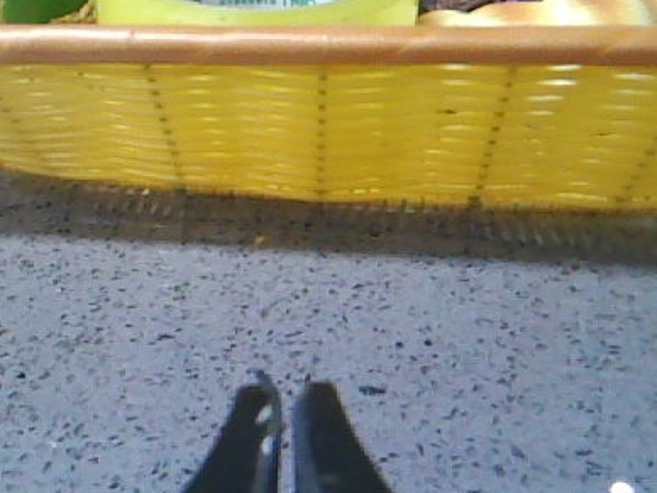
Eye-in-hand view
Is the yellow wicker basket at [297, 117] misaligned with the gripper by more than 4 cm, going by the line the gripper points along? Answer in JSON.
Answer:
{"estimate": false}
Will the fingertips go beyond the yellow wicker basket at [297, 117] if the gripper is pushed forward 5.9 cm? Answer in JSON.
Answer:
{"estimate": false}
